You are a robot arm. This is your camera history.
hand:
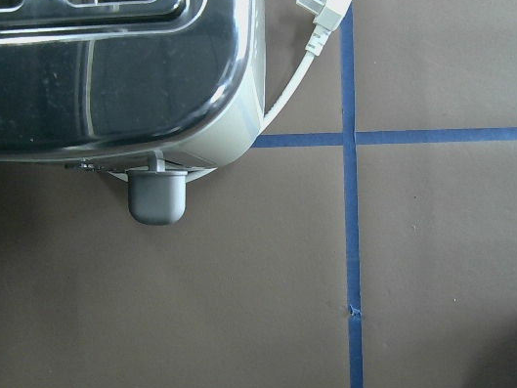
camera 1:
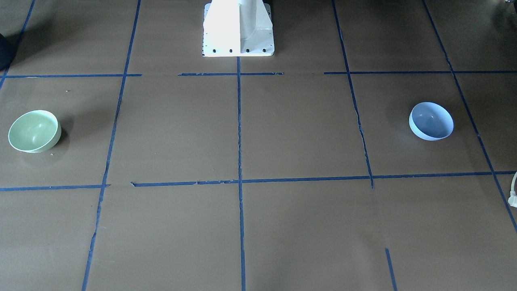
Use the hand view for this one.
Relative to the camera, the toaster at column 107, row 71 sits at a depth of 17.0 cm.
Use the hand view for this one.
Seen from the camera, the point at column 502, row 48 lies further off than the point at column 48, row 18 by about 16.9 cm.
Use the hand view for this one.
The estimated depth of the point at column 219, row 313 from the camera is 35.2 cm.
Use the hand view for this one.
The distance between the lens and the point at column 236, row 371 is 35.2 cm.
